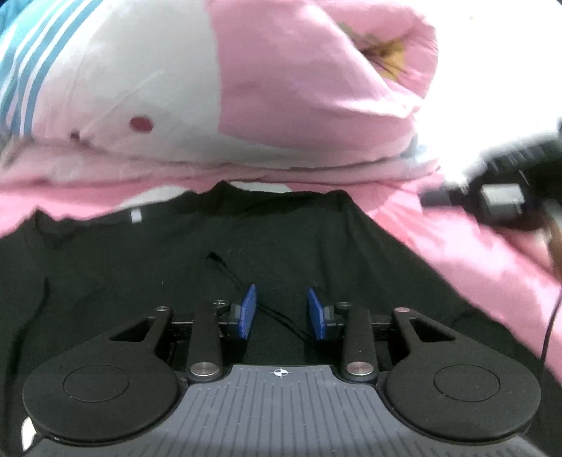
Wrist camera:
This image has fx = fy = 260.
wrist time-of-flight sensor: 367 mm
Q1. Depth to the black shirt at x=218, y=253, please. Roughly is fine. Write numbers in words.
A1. One hundred sixty-nine millimetres.

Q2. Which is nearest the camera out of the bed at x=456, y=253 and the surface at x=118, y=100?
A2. The surface at x=118, y=100.

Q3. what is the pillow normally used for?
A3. it's used to rest your head on when sleeping or lying down.

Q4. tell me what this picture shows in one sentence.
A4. a black gripper with two blue-tipped fingers is over a dark piece of clothing laid out on a pink surface, with a pink and white pillow behind it and another dark gripper blurred at the right.

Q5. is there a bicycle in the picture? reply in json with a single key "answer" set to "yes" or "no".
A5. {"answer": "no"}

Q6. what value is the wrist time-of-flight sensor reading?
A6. 367 mm

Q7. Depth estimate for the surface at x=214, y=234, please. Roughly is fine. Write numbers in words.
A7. One hundred eighty-four millimetres.

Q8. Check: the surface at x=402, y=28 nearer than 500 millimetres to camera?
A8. Yes.

